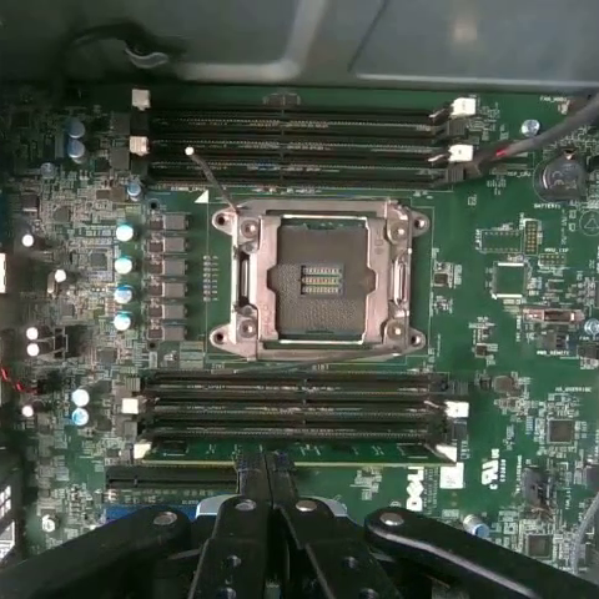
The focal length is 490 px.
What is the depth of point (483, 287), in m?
0.237
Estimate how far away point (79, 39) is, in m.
0.190
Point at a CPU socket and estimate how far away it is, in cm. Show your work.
Pixel: (321, 267)
Opposite edges: (232, 280), (408, 280)
Apparent size = 408 - 232 = 176 px
Physical size: about 8.3 cm
Distance = focal length * physical size / apparent size = 490 * 8.3 / 176 = 23.1 cm
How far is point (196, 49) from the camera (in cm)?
21.0
